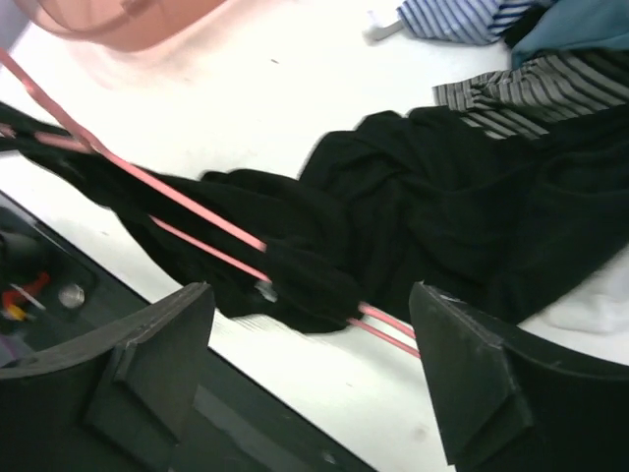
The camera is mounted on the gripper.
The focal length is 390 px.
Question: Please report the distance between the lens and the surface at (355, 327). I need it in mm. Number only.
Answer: 429

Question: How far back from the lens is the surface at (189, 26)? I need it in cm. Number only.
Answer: 51.6

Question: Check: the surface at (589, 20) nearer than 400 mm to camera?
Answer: yes

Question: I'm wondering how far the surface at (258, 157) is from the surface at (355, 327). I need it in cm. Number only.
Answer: 23.7

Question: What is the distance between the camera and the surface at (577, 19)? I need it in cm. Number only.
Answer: 27.2

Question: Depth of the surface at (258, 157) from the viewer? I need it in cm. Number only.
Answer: 48.6

